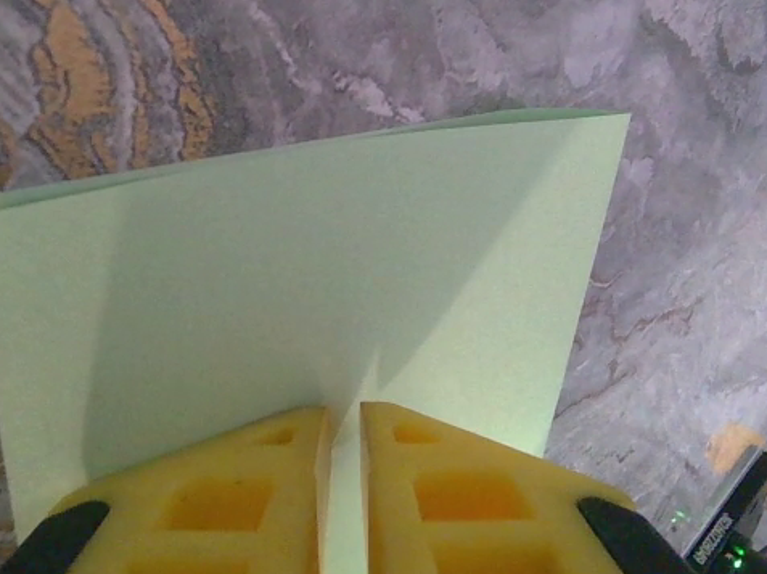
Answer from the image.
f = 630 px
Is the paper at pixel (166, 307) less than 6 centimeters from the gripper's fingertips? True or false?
true
